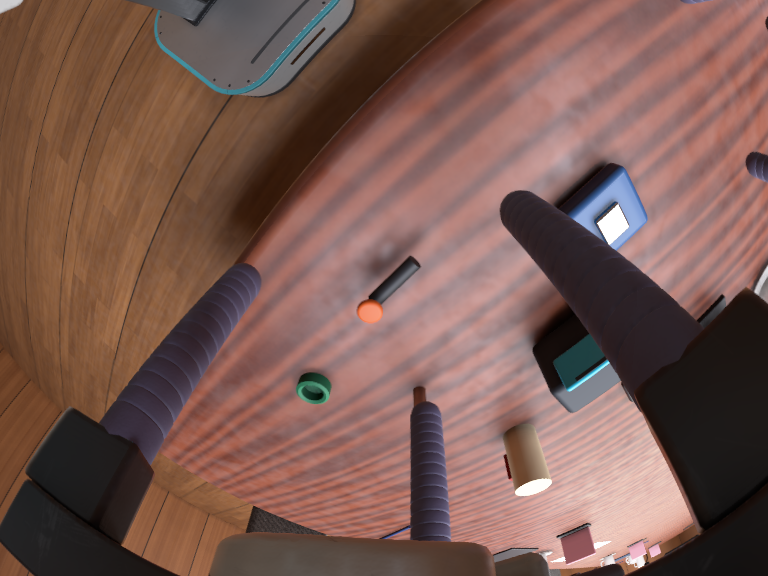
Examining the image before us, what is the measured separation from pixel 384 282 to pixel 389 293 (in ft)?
0.04

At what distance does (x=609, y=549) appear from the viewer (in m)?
1.32

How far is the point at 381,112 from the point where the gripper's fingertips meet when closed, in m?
0.21

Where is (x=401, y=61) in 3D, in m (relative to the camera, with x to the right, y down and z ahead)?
(0.056, -0.718, 0.845)

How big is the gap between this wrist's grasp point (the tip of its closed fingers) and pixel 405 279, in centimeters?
16.8

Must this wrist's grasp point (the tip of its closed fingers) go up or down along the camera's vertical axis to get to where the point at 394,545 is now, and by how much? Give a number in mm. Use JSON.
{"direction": "down", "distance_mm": 23}

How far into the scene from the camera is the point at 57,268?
4.218 feet

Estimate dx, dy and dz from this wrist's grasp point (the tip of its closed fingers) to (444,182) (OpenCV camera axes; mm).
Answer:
(54, -111, 156)

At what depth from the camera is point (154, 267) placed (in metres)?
1.25

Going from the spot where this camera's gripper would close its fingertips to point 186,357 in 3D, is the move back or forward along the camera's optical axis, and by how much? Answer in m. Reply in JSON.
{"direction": "back", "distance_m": 0.062}

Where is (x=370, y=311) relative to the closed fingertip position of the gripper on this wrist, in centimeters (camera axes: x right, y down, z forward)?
(-1.8, 1.4, 17.3)

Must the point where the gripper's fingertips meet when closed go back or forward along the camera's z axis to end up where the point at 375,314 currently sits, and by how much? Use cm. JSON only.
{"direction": "forward", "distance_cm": 17.4}

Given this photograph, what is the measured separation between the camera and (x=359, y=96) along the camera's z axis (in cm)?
90.9

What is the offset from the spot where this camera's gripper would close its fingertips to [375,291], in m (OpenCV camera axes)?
(-0.013, -0.006, 0.179)

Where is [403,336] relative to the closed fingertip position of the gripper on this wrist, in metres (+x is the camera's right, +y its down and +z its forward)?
(0.019, 0.050, 0.249)

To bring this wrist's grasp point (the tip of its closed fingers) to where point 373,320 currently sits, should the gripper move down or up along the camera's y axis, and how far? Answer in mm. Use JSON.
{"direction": "down", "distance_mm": 23}

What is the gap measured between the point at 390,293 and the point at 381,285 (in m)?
0.01

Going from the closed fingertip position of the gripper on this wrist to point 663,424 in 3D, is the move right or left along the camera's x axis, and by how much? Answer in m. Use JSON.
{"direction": "right", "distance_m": 0.030}

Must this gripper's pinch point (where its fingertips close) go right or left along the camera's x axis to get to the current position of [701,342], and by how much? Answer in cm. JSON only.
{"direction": "right", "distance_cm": 3.8}

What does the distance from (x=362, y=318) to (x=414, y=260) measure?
7.7 centimetres
